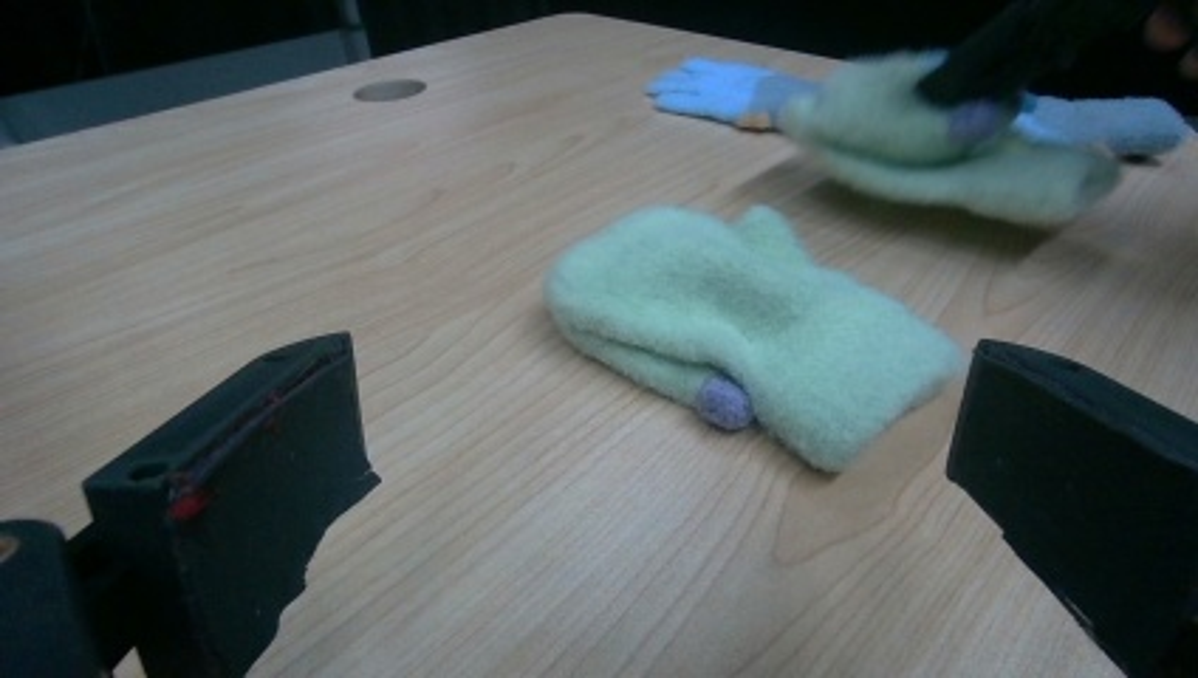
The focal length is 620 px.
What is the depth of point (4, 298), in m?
0.235
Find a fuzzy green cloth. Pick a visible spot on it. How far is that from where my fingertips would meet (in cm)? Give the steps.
Where the fingertips would meet: at (651, 380), depth ≈ 11.4 cm
Fuzzy green cloth: at (693, 300), depth ≈ 18.1 cm
Forward = object depth − fingertip depth = 18.1 − 11.4 = 6.7 cm
Right of the fingertips ≈ 1.8 cm
Down from the fingertips ≈ -1.9 cm
Total distance = √(forward² + right² + down²) = √(6.7² + 1.8² + (-1.9)²) = 7.2 cm
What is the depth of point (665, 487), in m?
0.156
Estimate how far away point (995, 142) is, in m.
0.231
